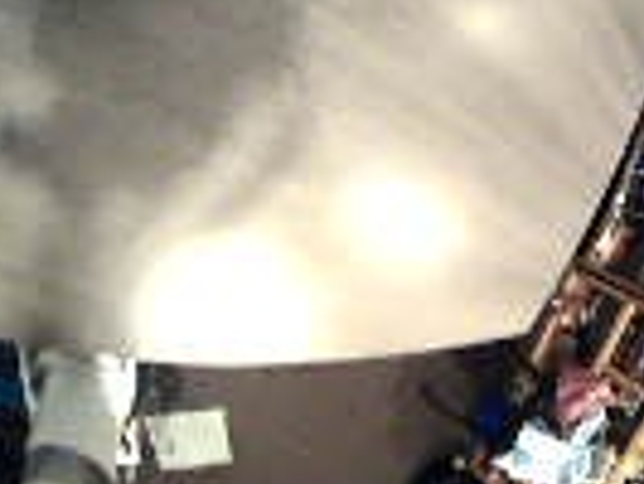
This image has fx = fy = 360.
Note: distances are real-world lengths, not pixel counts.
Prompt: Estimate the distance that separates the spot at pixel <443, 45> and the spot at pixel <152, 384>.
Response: 36.9 inches

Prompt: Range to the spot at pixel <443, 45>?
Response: 11.4 inches

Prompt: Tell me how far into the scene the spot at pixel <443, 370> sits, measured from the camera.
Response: 64.9 inches

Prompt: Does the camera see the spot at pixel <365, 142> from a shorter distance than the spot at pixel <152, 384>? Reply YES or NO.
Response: YES

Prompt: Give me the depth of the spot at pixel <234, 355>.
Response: 13.3 inches

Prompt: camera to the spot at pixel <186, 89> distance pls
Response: 10.0 inches

